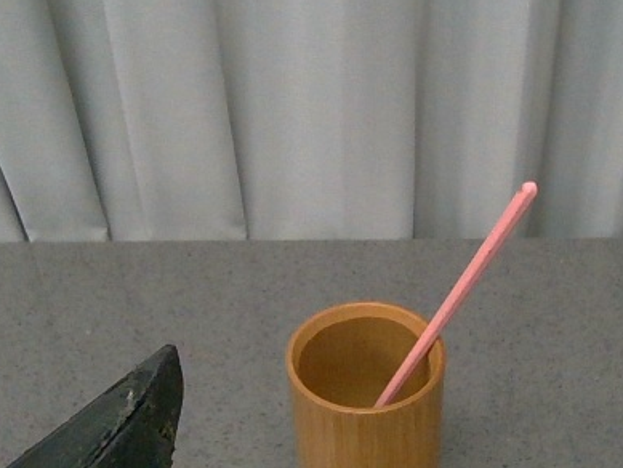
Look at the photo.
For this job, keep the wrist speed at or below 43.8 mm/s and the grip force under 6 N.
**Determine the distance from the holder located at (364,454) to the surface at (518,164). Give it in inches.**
15.3

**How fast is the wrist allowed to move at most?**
43.8 mm/s

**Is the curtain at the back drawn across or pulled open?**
The curtain is drawn across the background.

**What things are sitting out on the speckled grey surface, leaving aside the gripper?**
A brown cup and a pink stick

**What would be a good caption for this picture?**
A pink stick leans in a round brown cup on a speckled grey surface in front of a pale curtain.

